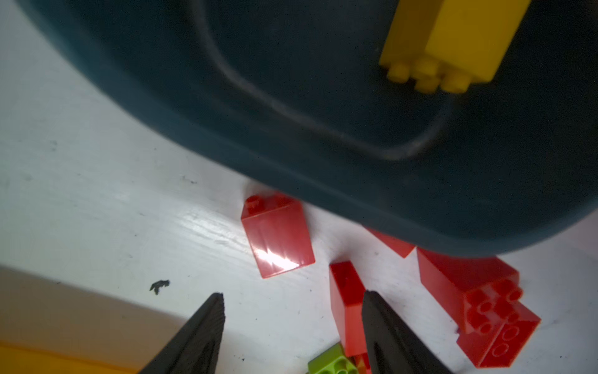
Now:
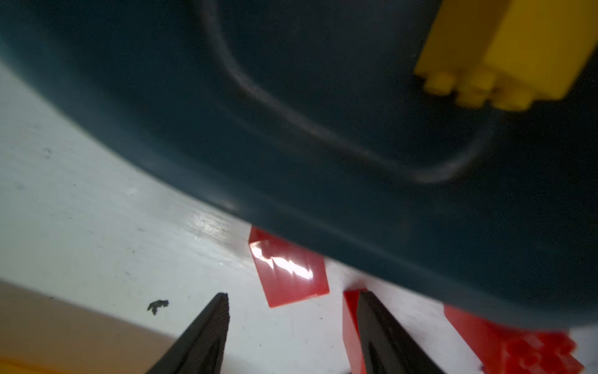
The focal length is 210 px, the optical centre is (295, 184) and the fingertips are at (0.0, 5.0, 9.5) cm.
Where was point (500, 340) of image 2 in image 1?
[462, 292]
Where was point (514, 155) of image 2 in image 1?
[465, 132]
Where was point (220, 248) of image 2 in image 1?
[216, 228]
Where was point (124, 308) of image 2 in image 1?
[128, 290]
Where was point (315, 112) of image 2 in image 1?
[295, 100]
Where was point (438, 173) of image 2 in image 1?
[404, 151]
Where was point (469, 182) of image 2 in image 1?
[429, 157]
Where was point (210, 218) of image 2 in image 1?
[205, 201]
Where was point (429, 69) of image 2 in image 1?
[390, 60]
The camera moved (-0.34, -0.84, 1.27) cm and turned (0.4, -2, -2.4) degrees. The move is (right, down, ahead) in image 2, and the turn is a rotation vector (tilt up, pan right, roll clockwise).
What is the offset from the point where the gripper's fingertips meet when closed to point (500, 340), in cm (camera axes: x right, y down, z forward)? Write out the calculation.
Same point in image 1: (462, 292)
Lens distortion: small
With the camera's turn undone = (462, 292) rotated by (-0.4, 2, 2.4) degrees = (470, 304)
Disparity in y = 304 - 340 = -36 px
Pixels from centre = 304 - 184 = 120 px
Depth = (focal length * move down - pixels from centre * move ahead) / disparity = (210 * (-0.84) - 120 * 1.27) / (-36) = (-176.4 - 152.4) / (-36) = -328.8 / (-36) = 9.1 cm
Right of the camera ≈ 9.0 cm
Down from the camera ≈ 6.4 cm
Offset = (right, down, depth) - fingertips = (9.0, 6.4, 9.1) - (0.0, 5.0, 9.5) = (9.0, 1.4, -0.4) cm
If I closed now, would that point be between the fingertips? no
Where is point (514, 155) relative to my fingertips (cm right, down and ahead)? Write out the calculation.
Same point in image 1: (465, 132)
Lens distortion: small
With the camera's turn undone = (465, 132) rotated by (-0.4, 2, 2.4) degrees = (479, 140)
Disparity in x = 479 - 514 = -35 px
Pixels from centre = 479 - 295 = 184 px
Depth = (focal length * move right - pixels from centre * move ahead) / disparity = (210 * (-0.34) - 184 * 1.27) / (-35) = (-71.4 - 233.68) / (-35) = -305.08 / (-35) = 8.7 cm
Right of the camera = (x - centre x) * depth / focal length = (514 - 295) * 8.7 / 210 = 9.1 cm
Down from the camera = (y - centre y) * depth / focal length = (155 - 184) * 8.7 / 210 = -1.2 cm
Offset = (right, down, depth) - fingertips = (9.1, -1.2, 8.7) - (0.0, 5.0, 9.5) = (9.1, -6.2, -0.8) cm
If I closed now, would that point be between the fingertips? no
